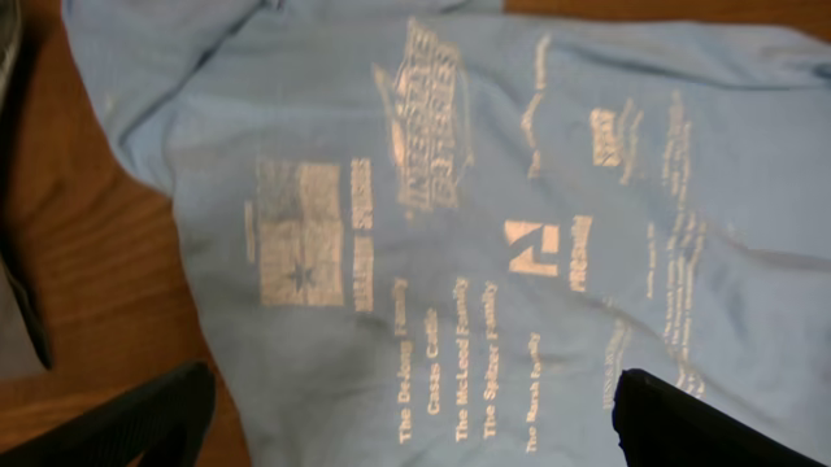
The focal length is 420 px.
Q1. Does the ray from the fingers go within 3 cm of the blue fabric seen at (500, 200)?
A1. No.

Q2. Quick one: depth of the blue fabric?
A2. 28.8 cm.

